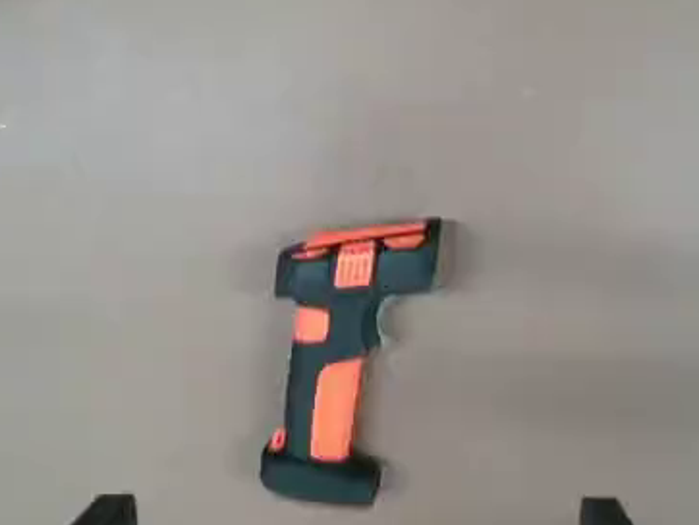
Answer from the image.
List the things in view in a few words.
Handheld scanner, grey surface, black gripper tips
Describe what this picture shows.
A dark and orange handheld scanner lies on a plain grey surface, with two black gripper tips at the bottom edge of the view.
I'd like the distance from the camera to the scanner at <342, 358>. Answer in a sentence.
I'd say 462 mm.
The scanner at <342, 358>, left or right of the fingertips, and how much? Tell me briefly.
For the scanner at <342, 358>: 34 mm to the left.
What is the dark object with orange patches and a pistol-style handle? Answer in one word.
Scanner
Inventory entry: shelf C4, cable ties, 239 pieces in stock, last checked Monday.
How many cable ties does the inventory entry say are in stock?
The entry lists 239 pieces in stock.
